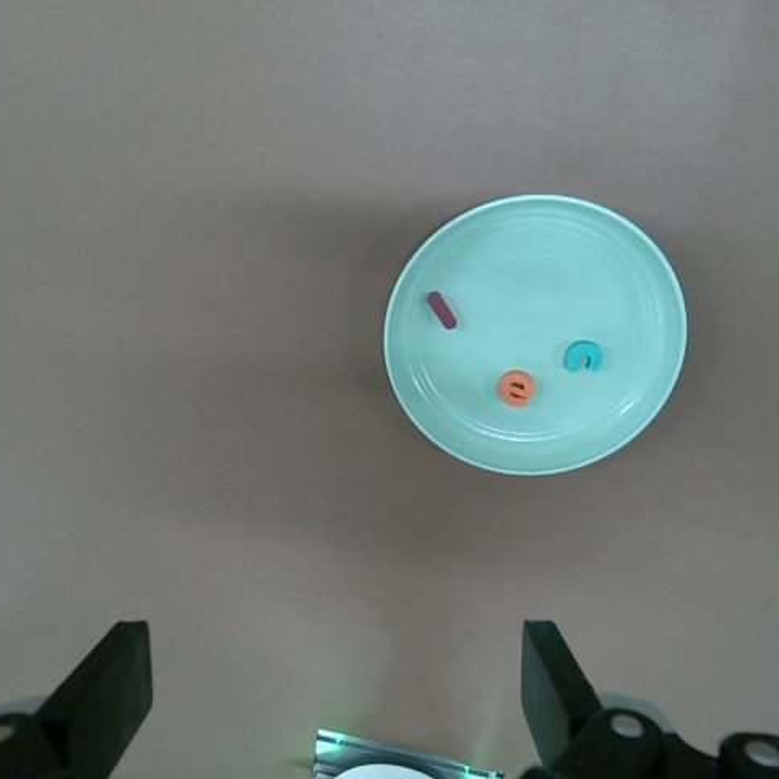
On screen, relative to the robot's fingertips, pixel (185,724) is lower.
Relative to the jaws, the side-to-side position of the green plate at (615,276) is 17 cm right.
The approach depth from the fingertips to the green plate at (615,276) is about 26 cm.
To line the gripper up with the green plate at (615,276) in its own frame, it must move 12 cm up.
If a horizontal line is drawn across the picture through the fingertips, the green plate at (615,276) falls above it.
